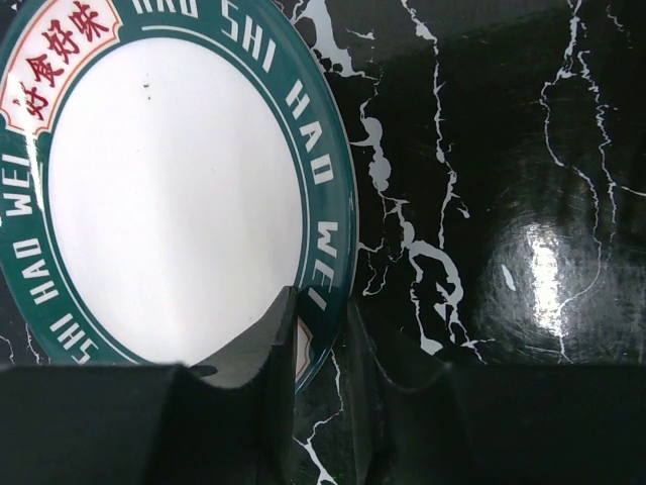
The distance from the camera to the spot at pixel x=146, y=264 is 0.19 m.
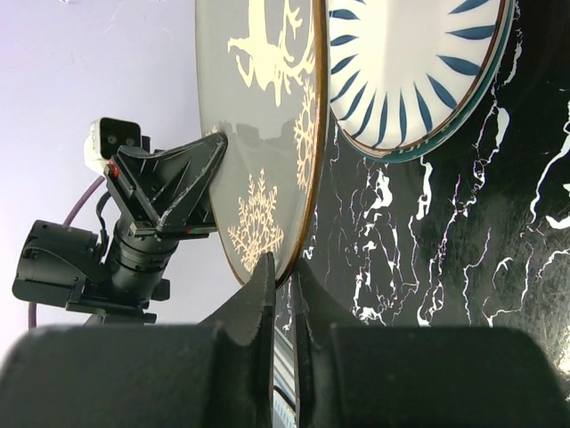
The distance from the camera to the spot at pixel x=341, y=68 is 0.36 m.
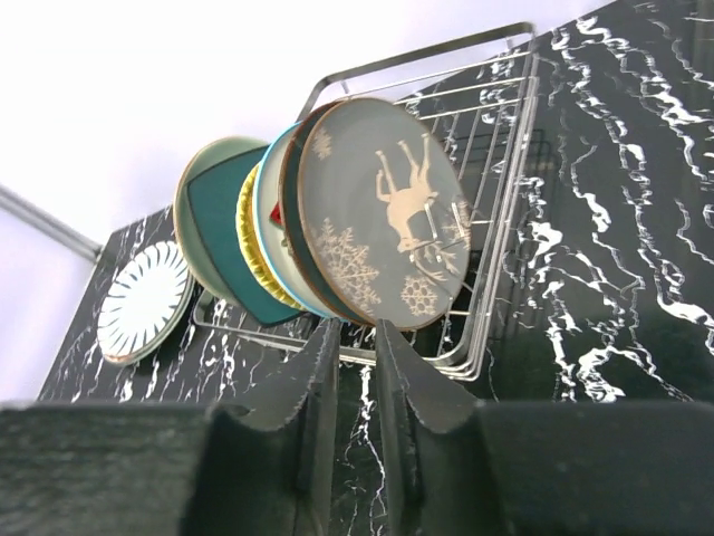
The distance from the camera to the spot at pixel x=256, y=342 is 0.57 m.
